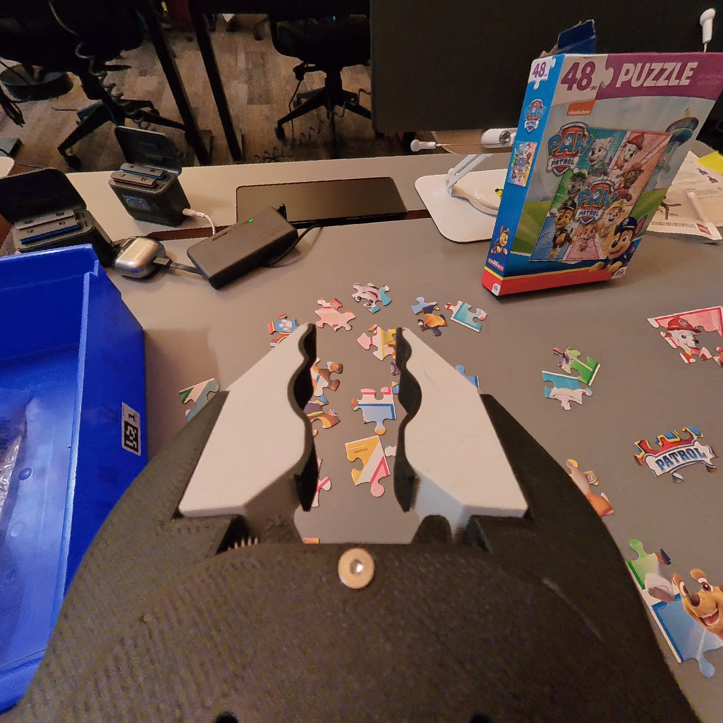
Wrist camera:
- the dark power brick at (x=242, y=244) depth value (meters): 0.378
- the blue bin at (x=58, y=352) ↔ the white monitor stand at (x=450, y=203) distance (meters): 0.542
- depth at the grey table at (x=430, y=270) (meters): 0.411
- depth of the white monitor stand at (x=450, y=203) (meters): 0.482
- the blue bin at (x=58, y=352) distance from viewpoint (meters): 0.317
